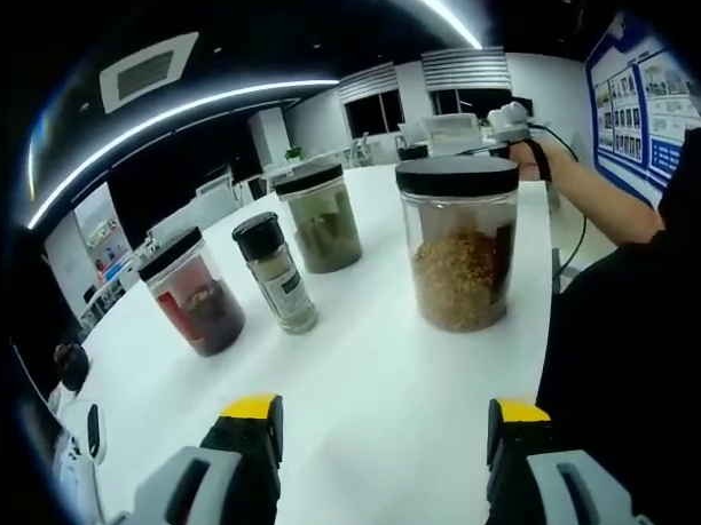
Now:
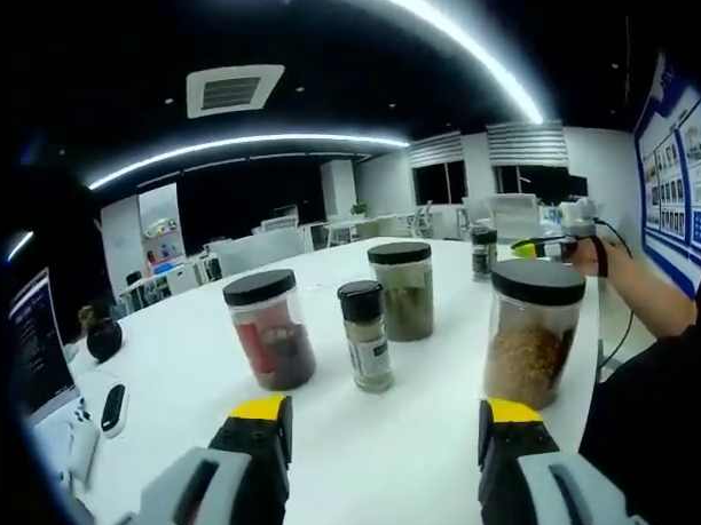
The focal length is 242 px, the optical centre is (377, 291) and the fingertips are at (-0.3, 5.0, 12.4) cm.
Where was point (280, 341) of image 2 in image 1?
[201, 303]
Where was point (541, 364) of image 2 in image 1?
[477, 272]
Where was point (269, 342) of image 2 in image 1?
[192, 307]
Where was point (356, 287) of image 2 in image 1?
[250, 223]
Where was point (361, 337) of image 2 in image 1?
[267, 276]
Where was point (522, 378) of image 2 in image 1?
[455, 291]
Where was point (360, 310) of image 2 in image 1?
[256, 246]
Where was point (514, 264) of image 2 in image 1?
[427, 161]
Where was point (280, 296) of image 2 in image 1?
[185, 256]
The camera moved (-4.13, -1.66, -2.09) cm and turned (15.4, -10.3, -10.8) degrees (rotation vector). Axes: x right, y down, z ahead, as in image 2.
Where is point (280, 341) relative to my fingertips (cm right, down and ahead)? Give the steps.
Match in image 1: (201, 303)
Lens distortion: too large to triangulate
Estimated depth ≈ 22.6 cm
Right of the camera ≈ -9.8 cm
Down from the camera ≈ 5.0 cm
Offset = (right, down, depth) − fingertips = (-9.8, 5.0, 22.6) − (-0.3, 5.0, 12.4) = (-9.5, 0.0, 10.2) cm
Between the fingers? no
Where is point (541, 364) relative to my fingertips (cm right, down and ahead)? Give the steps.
Match in image 1: (477, 272)
Lens distortion: too large to triangulate
Estimated depth ≈ 15.1 cm
Right of the camera ≈ 12.8 cm
Down from the camera ≈ 5.7 cm
Offset = (right, down, depth) − fingertips = (12.8, 5.7, 15.1) − (-0.3, 5.0, 12.4) = (13.1, 0.7, 2.7) cm
Between the fingers? no
